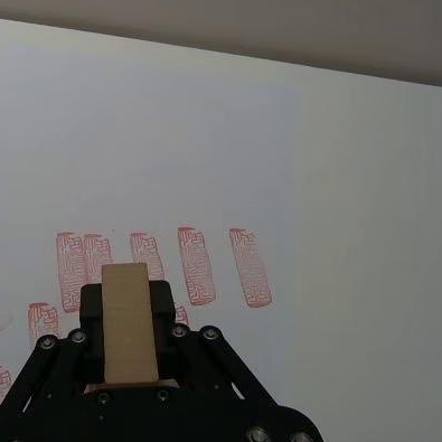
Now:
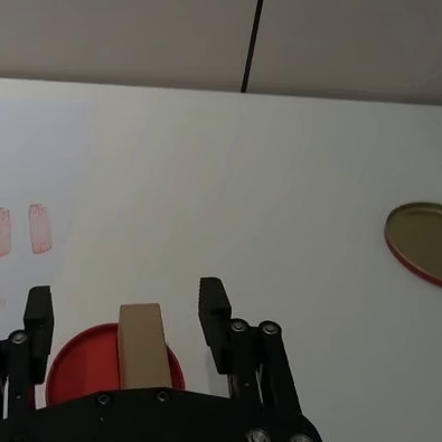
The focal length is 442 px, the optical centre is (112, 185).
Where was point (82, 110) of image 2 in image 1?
[276, 94]
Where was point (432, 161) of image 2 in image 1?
out of view
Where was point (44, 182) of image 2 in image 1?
[243, 196]
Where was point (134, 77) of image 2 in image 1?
[339, 55]
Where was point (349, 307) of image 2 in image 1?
out of view
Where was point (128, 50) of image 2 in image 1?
[344, 18]
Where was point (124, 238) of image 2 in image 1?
[374, 299]
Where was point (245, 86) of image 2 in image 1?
out of view
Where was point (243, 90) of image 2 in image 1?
out of view
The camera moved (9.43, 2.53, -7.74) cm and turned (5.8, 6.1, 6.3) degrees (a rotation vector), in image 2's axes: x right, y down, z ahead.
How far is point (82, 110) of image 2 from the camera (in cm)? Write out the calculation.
In image 1: (276, 94)
Lens distortion: small
With the camera's turn undone = (276, 94) rotated by (-5.8, -6.1, -6.3) degrees = (214, 128)
Shift in x = 214 − 82 = 132 px
Pixels from centre = 214 − 112 = 102 px
Depth = (focal length × move right − pixels from centre × move ahead) / shift = (442 × 9.43 − 102 × (-7.74)) / 132 = (4168.06 − (-789.48)) / 132 = 4957.54 / 132 = 37.6 cm
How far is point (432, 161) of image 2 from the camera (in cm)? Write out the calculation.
In image 1: out of view, so can't triangulate
Depth ≈ 32.4 cm
